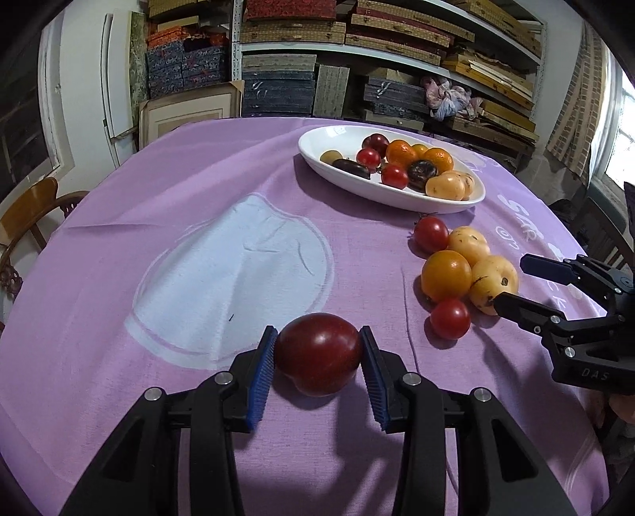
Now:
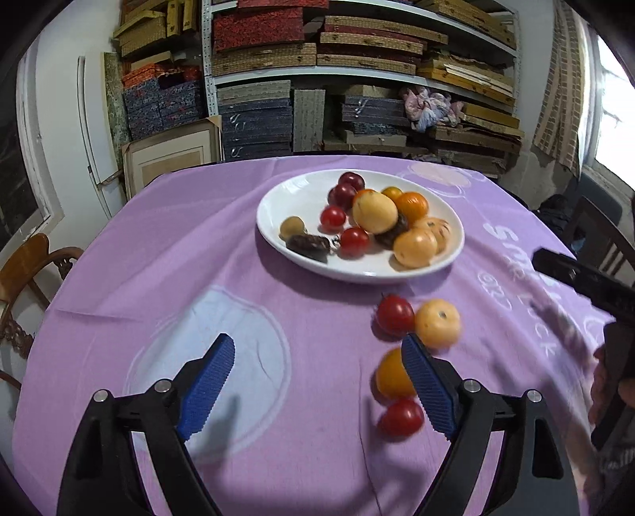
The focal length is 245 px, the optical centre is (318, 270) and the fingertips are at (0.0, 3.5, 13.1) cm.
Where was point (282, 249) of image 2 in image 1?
[326, 169]
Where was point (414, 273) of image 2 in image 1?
[448, 202]
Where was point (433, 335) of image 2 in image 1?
[467, 250]
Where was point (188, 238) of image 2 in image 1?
[223, 162]
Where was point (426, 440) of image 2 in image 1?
[474, 343]
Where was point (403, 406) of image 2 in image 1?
[451, 305]
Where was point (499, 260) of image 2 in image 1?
[514, 221]
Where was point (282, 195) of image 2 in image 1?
[321, 135]
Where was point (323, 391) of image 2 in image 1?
[367, 289]
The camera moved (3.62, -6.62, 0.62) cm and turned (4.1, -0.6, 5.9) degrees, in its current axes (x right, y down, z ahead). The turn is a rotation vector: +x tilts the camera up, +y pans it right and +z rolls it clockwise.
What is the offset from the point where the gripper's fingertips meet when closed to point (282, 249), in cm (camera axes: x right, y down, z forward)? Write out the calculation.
In image 1: (326, 169)
Lens distortion: too large to triangulate
Estimated depth ≈ 22.3 cm
Right of the camera = (x - centre x) · depth / focal length = (282 - 318) · 22.3 / 245 = -3.3 cm
Down from the camera = (y - centre y) · depth / focal length = (249 - 270) · 22.3 / 245 = -1.9 cm
From the fingertips = (right, down, depth) - fingertips = (-3.3, -1.9, 22.3) - (0.0, 3.5, 13.1) = (-3.3, -5.4, 9.2) cm
Between the fingers? no
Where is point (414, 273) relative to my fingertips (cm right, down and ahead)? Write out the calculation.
In image 1: (448, 202)
Lens distortion: too large to triangulate
Estimated depth ≈ 20.0 cm
Right of the camera ≈ 8.3 cm
Down from the camera ≈ 0.3 cm
From the fingertips = (right, down, depth) - fingertips = (8.3, 0.3, 20.0) - (0.0, 3.5, 13.1) = (8.3, -3.2, 6.9) cm
Between the fingers? no
